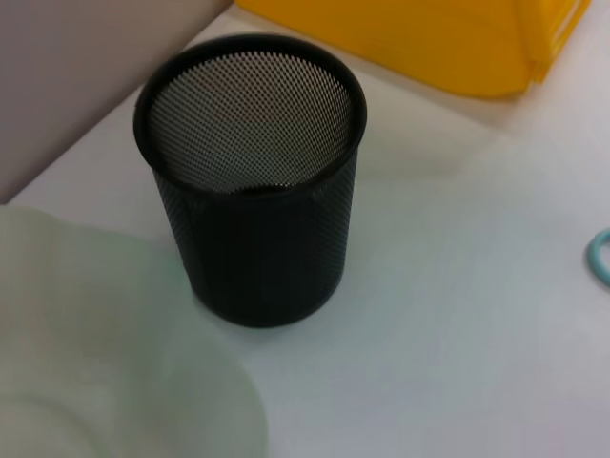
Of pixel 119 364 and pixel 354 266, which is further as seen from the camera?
pixel 354 266

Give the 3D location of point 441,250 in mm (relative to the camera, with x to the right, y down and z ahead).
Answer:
(73, 9, 295)

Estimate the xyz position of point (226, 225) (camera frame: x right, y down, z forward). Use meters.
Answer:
(-0.025, -0.002, 0.201)

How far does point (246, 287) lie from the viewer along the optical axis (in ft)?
0.784

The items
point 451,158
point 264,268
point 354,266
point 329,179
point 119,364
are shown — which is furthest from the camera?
point 451,158

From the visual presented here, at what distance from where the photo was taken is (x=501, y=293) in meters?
0.282

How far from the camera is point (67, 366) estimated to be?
0.831 feet

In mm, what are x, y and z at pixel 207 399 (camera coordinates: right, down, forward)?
(-39, 72, 251)

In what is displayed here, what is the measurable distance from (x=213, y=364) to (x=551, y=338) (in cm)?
15.5

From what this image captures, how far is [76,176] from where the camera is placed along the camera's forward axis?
1.057ft

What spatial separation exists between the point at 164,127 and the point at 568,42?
11.47 inches

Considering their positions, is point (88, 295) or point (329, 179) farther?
point (88, 295)

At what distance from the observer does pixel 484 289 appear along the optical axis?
0.927 feet

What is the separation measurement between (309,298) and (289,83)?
0.308ft

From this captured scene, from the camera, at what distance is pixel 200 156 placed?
257 mm

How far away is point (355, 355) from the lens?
26.4 cm

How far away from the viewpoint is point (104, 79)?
0.337 m

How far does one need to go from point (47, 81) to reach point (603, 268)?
0.966 ft

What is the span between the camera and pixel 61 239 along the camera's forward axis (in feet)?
0.769

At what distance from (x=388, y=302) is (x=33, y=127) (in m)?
0.205

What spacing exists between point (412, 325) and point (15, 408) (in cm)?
17.7

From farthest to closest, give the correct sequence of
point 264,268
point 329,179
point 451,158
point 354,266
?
point 451,158
point 354,266
point 264,268
point 329,179
